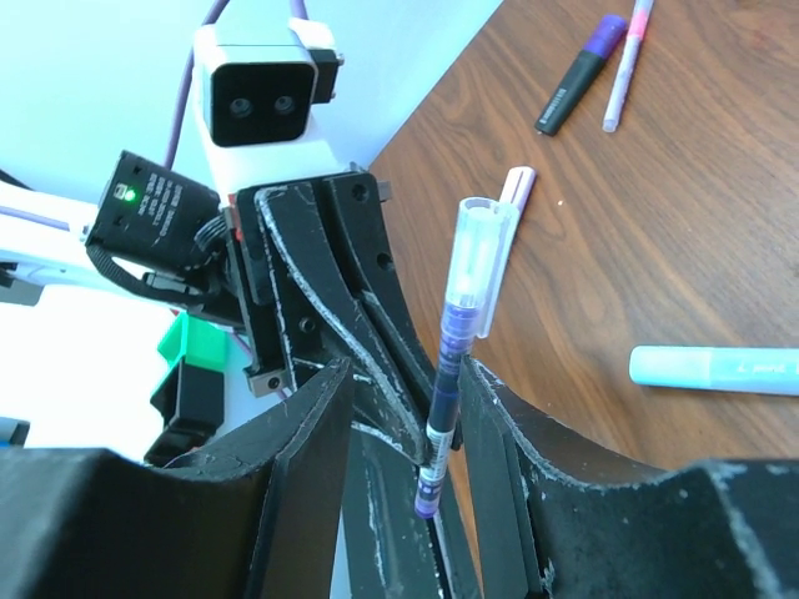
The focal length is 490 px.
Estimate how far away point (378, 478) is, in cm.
46.9
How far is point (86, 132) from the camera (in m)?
0.610
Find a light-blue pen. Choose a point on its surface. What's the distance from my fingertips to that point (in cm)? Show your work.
Where the fingertips would meet: at (404, 366), depth: about 14.9 cm
Light-blue pen: at (719, 368), depth: about 26.4 cm
Forward = object depth - fingertip depth = 26.4 - 14.9 = 11.5 cm
Right of the fingertips: about 17.0 cm
Down from the fingertips: about 1.6 cm
Total distance = sqrt(forward^2 + right^2 + down^2) = sqrt(11.5^2 + 17.0^2 + 1.6^2) = 20.6 cm
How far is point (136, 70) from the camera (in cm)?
56.8
